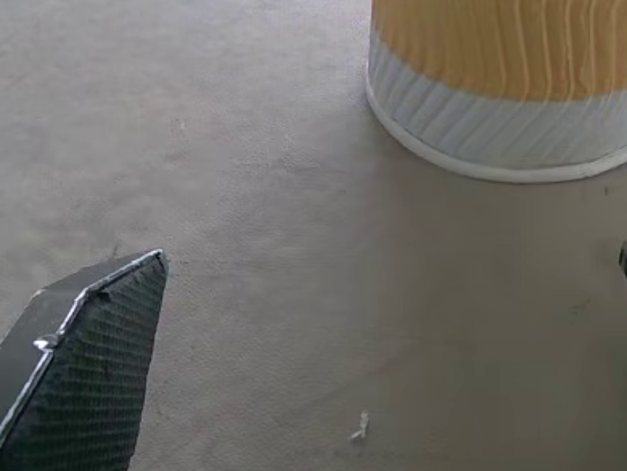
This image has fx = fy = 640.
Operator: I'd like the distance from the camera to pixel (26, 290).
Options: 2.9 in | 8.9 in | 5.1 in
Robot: 5.1 in
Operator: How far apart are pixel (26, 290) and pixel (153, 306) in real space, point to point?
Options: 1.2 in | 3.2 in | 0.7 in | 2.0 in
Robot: 2.0 in
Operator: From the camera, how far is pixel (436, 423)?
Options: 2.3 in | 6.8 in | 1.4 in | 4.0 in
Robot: 4.0 in
